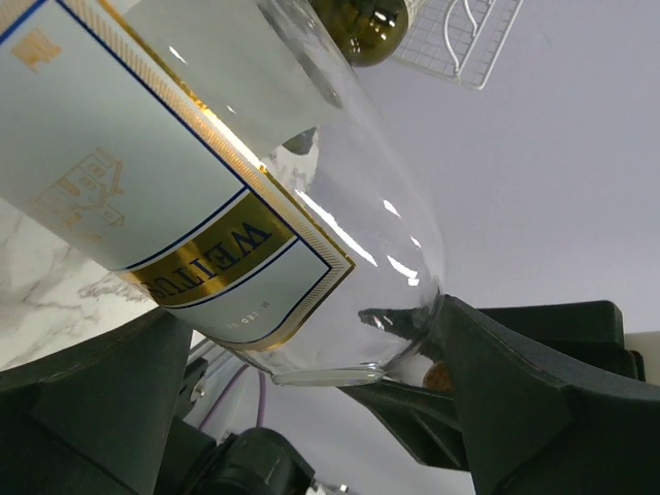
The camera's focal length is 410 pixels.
Which of the spot at pixel (179, 376) and the spot at pixel (359, 36) is at the greater distance from the camera?
Answer: the spot at pixel (359, 36)
Which of the spot at pixel (211, 204) and the spot at pixel (563, 65) is at the greater distance from the camera?
Answer: the spot at pixel (563, 65)
Need depth of the spot at pixel (158, 215) from the camera.
Answer: 7.7 cm
How far from the camera would you say the spot at pixel (35, 140) is?
Answer: 6.8 cm
Depth of the spot at pixel (81, 200) from the viewer?
Answer: 7.4 cm
